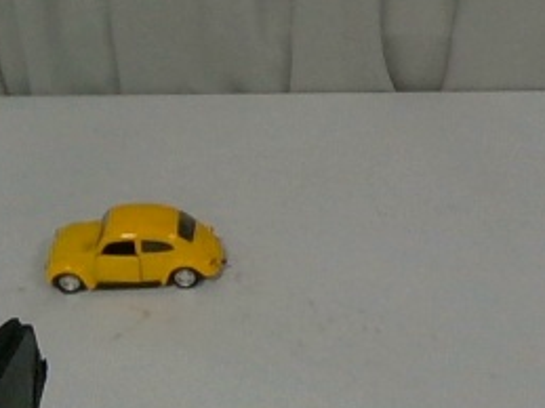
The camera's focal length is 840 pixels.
The toy seen at (142, 245) is roughly 4 cm across.
Tip to tip, the toy seen at (142, 245) measures about 9 cm.
The photo places the toy seen at (142, 245) at a depth of 44 cm.
